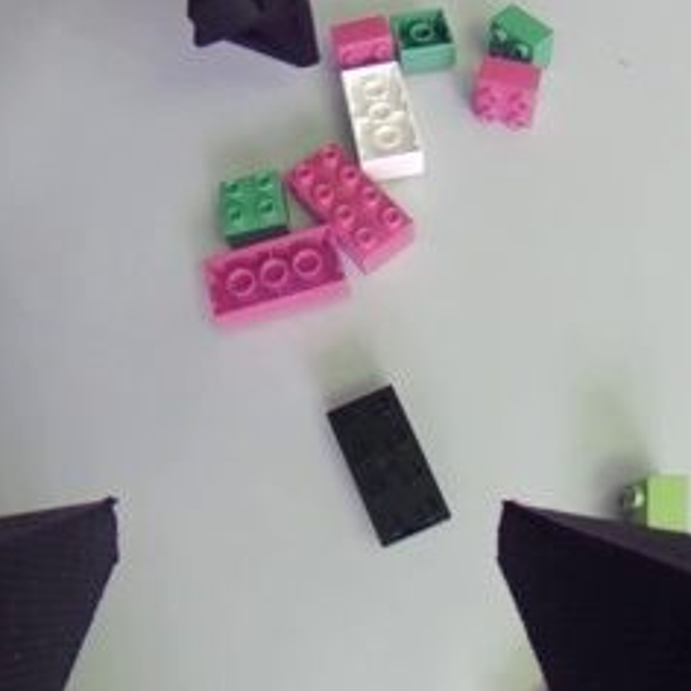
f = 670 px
the black brick at (390, 464) span across - 3.2 cm.
camera range to the lime brick at (660, 496) - 23.9 cm.
the black brick at (390, 464) size along longest axis - 6.6 cm.
